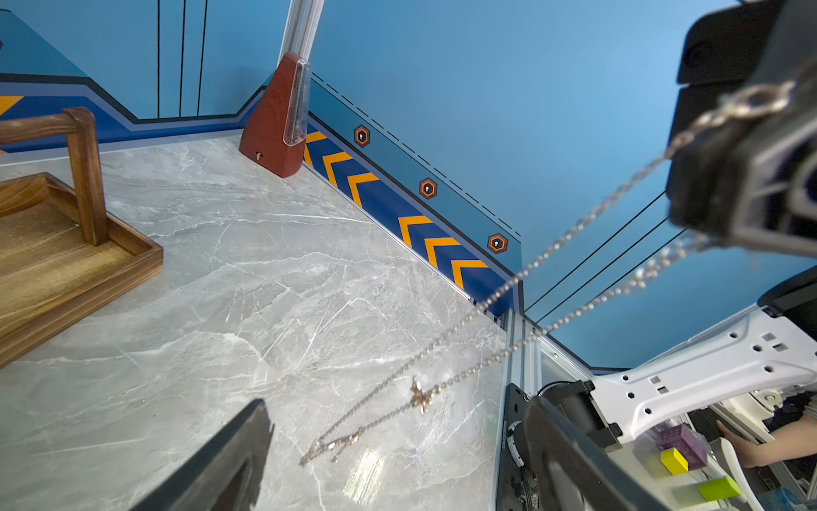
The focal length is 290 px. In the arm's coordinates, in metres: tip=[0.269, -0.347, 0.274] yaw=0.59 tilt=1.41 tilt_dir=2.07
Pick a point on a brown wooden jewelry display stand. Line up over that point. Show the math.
Brown wooden jewelry display stand: at (75, 258)
Spot straight below the gripper: below the image
Error right in the image ≈ -0.264 m
Error up in the image ≈ 0.197 m
Image right, in the arm's axes = (cos(yaw), sin(yaw)) = (cos(0.59), sin(0.59)) = (0.831, 0.556)
Image up, in the arm's axes = (-sin(yaw), cos(yaw)) = (-0.556, 0.831)
Move = error right × image right + error up × image up = -0.264 × (0.831, 0.556) + 0.197 × (-0.556, 0.831) = (-0.329, 0.017) m
New position = tip + move = (0.269, -0.347) + (-0.329, 0.017) = (-0.060, -0.330) m
Length of the move = √((-0.329)² + 0.017²) = 0.329 m
Lined up already (within 0.02 m)? 0.329 ≥ 0.02, so no
